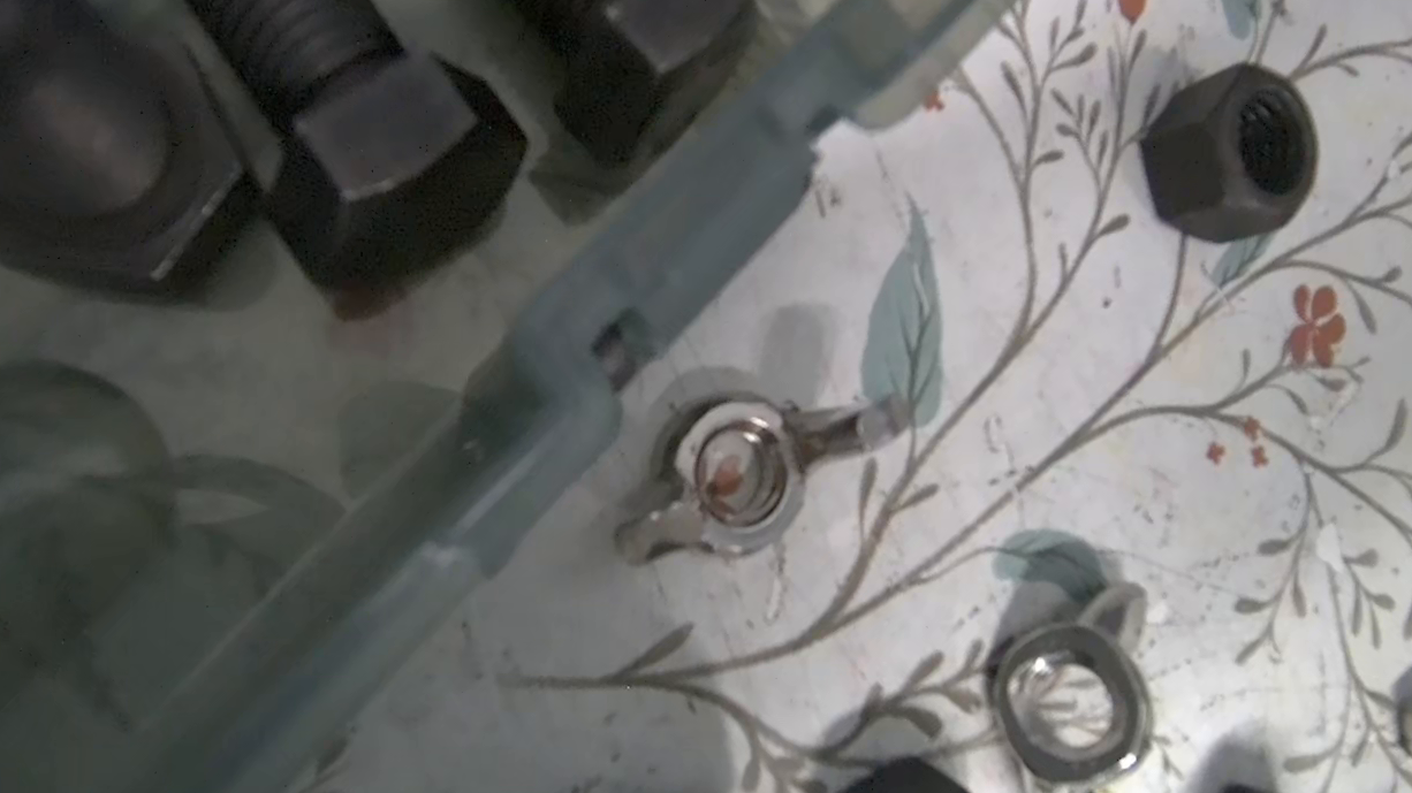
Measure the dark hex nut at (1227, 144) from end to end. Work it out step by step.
Real span ≈ 2.5 cm
Endpoints: (1208, 77), (1254, 237)
Apparent span = √((1254 − 1208)² + (237 − 77)²) = 166 px
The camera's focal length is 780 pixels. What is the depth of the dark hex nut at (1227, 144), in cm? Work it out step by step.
Distance = focal length × real span / apparent span = 780 × 2.5 / 166 = 11.7 cm
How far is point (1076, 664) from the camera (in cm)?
11.4
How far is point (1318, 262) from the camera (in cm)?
14.5
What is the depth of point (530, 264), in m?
0.099
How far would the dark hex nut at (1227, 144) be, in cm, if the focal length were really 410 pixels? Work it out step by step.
Distance = focal length × real span / apparent span = 410 × 2.5 / 166 = 6.2 cm
